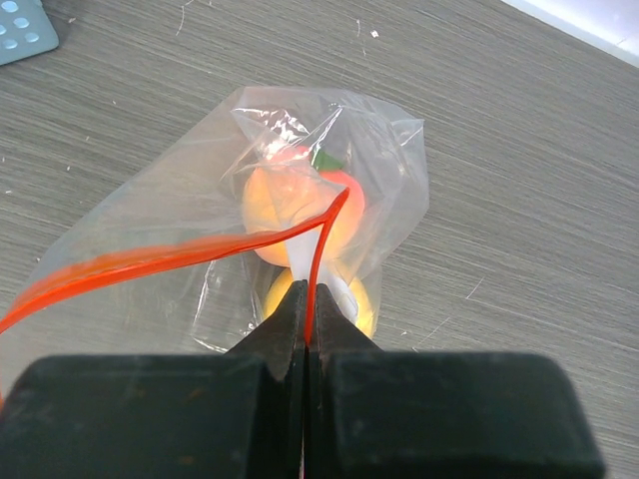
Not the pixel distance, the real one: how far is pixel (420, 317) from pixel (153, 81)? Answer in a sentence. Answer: As the crow flies, pixel (420, 317) to pixel (153, 81) is 0.299 metres.
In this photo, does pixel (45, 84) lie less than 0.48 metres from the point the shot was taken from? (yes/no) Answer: Yes
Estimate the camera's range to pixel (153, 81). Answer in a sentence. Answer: The camera is separated from pixel (153, 81) by 0.318 metres.
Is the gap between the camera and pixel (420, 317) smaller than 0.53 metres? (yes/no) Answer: Yes
